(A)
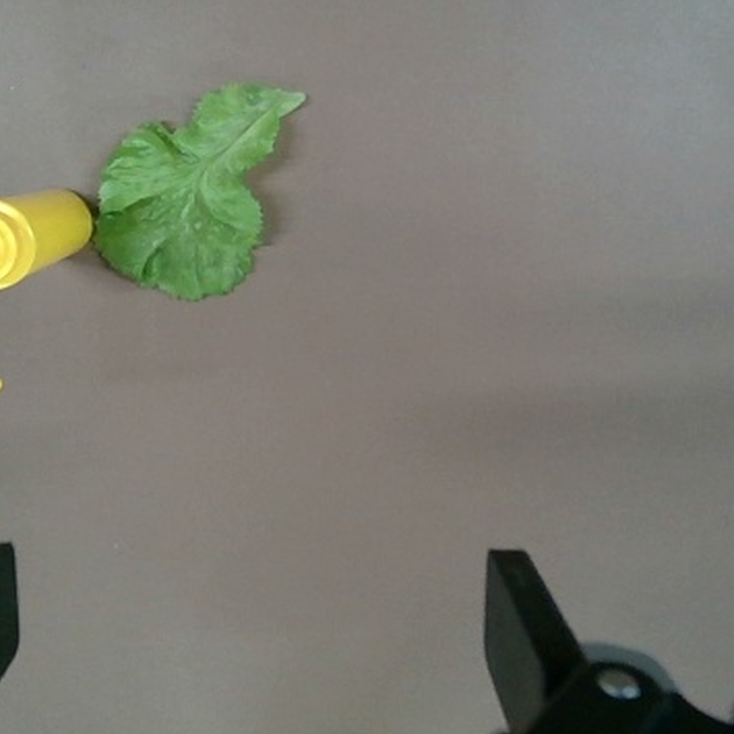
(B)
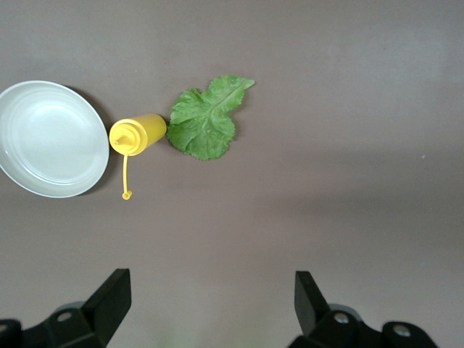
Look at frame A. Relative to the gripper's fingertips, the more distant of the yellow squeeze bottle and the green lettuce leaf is the green lettuce leaf.
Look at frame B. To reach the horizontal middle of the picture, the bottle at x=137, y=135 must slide right.
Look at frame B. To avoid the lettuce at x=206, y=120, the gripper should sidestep right.
